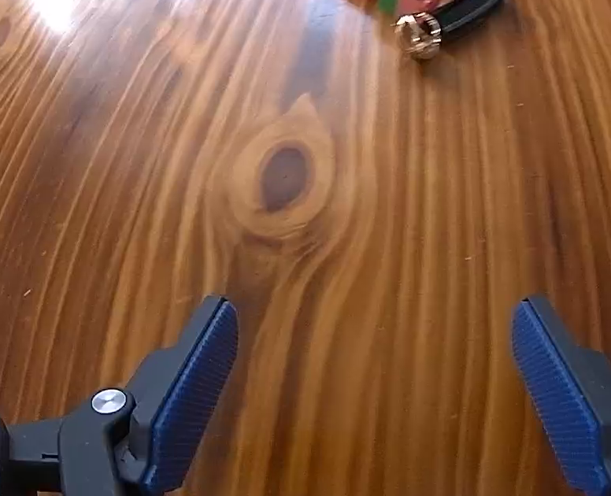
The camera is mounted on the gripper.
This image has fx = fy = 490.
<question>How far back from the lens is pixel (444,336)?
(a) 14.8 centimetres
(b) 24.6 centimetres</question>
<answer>b</answer>
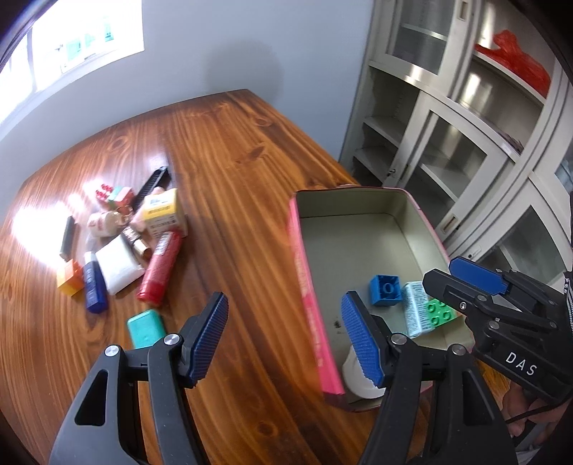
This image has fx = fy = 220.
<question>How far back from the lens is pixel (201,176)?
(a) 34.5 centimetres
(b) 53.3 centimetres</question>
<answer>a</answer>
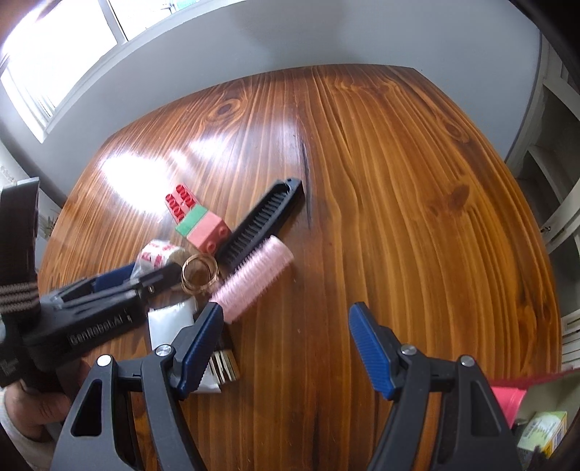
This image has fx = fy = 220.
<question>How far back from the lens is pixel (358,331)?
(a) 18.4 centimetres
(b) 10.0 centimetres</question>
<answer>b</answer>
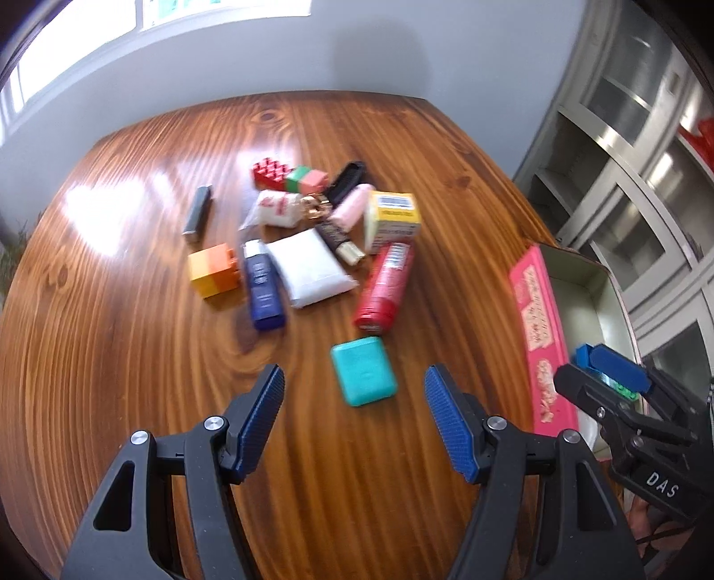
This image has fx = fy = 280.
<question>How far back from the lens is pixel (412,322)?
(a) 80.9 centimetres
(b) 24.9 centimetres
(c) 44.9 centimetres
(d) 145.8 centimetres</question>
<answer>b</answer>
